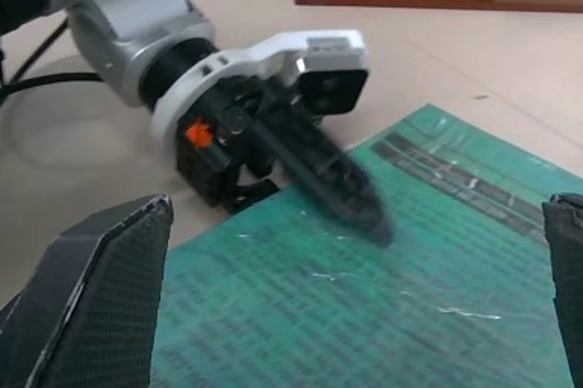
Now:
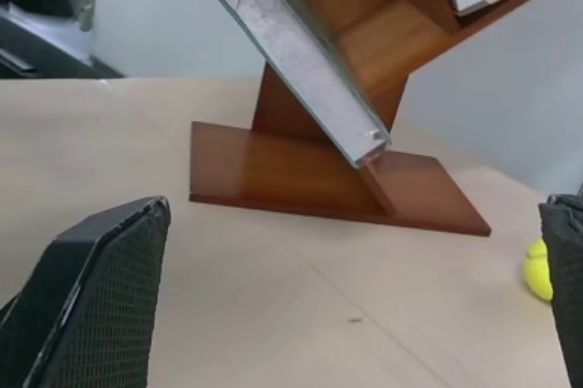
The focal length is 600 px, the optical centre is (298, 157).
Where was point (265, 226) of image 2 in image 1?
[373, 21]
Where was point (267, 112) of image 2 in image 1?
out of view
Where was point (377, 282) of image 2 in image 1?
[493, 62]
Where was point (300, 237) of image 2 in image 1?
[409, 27]
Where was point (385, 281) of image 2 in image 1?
[500, 60]
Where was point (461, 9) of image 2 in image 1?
out of view
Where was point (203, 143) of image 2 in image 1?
out of view
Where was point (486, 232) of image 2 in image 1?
out of view
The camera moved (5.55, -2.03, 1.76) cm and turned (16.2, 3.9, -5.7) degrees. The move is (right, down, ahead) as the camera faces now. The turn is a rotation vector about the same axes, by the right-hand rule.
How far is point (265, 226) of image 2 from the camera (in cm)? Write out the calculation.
Match in image 1: (373, 21)
Lens distortion: small
Without the rotation = (373, 21) rotated by (-16.2, -3.9, 5.7) degrees = (335, 199)
Parallax in x = 335 - 265 = 70 px
Pixels from centre = 335 - 298 = 37 px
Depth = (focal length * move right - pixels from centre * move ahead) / parallax = (600 * 5.55 - 37 * 1.76) / 70 = (3330 - 65.12) / 70 = 3264.88 / 70 = 46.6 cm
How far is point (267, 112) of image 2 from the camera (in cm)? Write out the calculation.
Match in image 1: out of view, so can't triangulate
Estimated depth ≈ 60.9 cm
